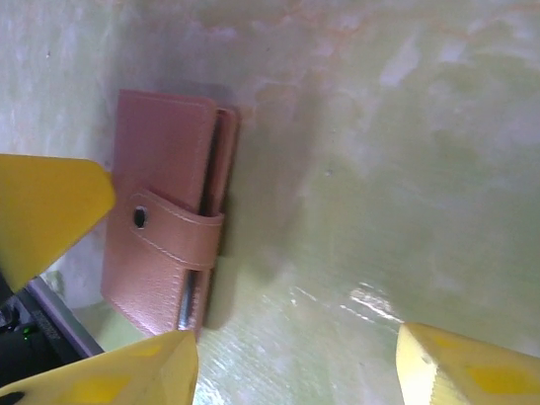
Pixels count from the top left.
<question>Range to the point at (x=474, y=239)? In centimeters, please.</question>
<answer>~10 centimeters.</answer>
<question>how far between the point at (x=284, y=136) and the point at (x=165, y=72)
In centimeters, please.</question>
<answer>~9 centimeters.</answer>
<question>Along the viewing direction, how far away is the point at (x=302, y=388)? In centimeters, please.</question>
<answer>~14 centimeters.</answer>
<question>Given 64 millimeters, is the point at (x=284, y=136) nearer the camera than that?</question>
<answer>Nope.</answer>
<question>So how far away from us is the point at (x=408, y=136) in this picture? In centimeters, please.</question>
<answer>~11 centimeters.</answer>
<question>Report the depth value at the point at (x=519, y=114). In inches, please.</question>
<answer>~3 inches.</answer>
